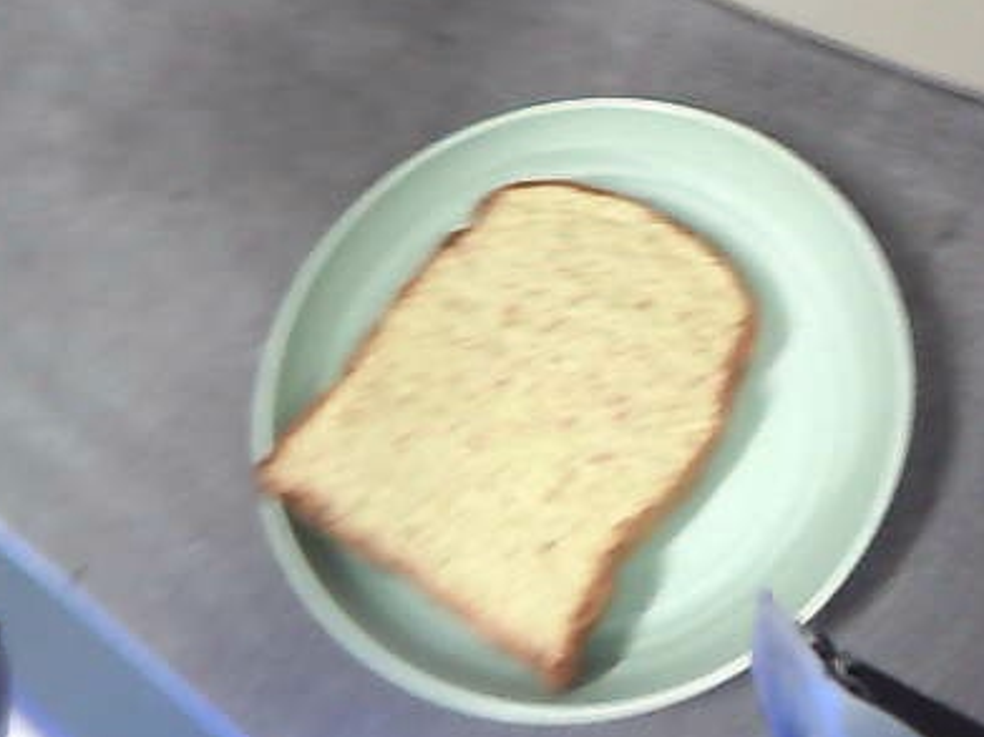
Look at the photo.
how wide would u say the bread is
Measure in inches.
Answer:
4.3 inches
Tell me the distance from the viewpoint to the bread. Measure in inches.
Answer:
13.4 inches
